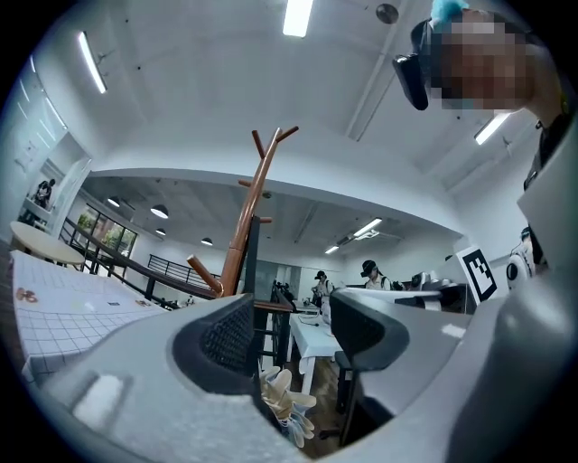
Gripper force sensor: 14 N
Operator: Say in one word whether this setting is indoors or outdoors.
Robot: Indoors
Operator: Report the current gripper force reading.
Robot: 14 N
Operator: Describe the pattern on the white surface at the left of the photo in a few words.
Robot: A grid of thin dark lines
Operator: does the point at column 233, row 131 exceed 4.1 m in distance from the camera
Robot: no
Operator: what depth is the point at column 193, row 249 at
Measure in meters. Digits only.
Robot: 5.22
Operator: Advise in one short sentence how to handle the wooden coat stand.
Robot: Grip it firmly around the main pole and keep it upright so it doesn't tip.
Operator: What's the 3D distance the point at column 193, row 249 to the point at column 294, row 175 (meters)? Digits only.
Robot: 5.92
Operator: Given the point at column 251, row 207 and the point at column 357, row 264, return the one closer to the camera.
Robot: point at column 251, row 207
